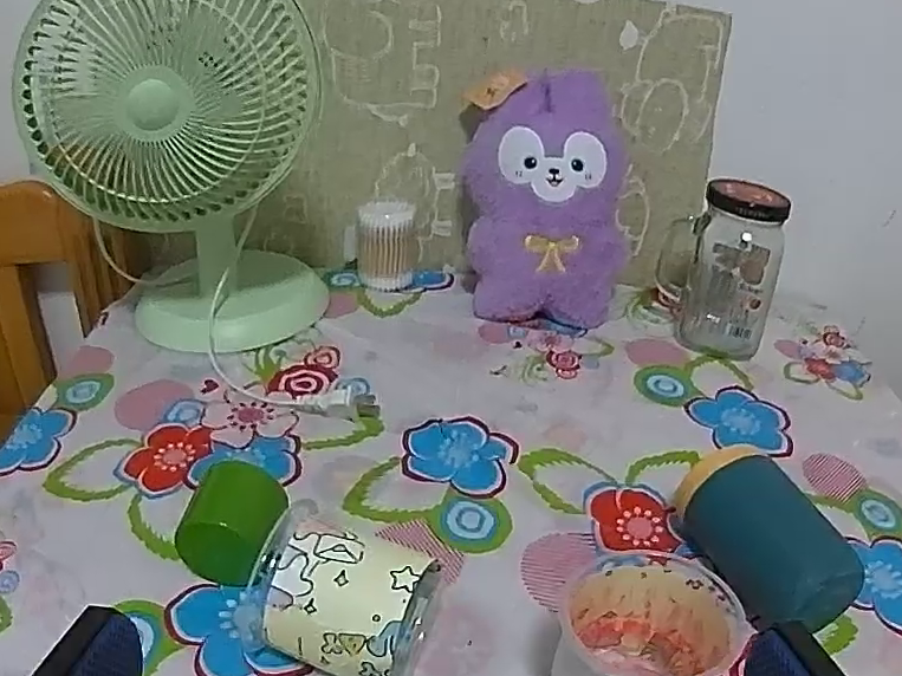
The breadth of the purple plush toy is about five inches.
Measured from the camera, the farther of the purple plush toy and the green desk fan is the purple plush toy.
